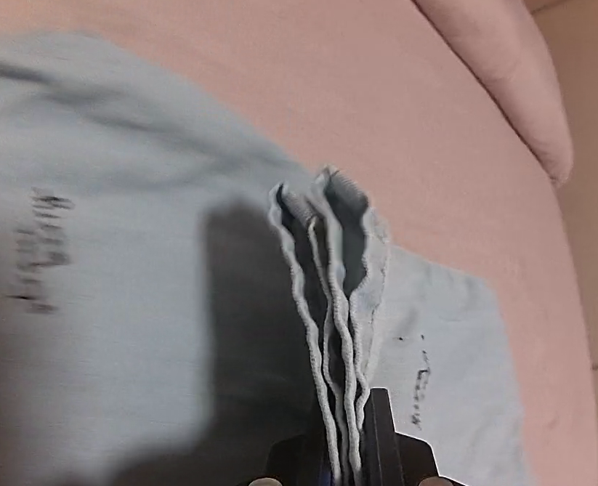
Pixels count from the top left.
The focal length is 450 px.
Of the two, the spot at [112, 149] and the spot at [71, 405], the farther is the spot at [112, 149].
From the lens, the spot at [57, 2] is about 146 mm away.
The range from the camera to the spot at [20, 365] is 107 mm.
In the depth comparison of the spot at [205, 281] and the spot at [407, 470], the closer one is the spot at [407, 470].
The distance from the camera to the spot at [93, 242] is 131 mm.
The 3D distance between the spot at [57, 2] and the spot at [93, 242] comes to 105 mm.
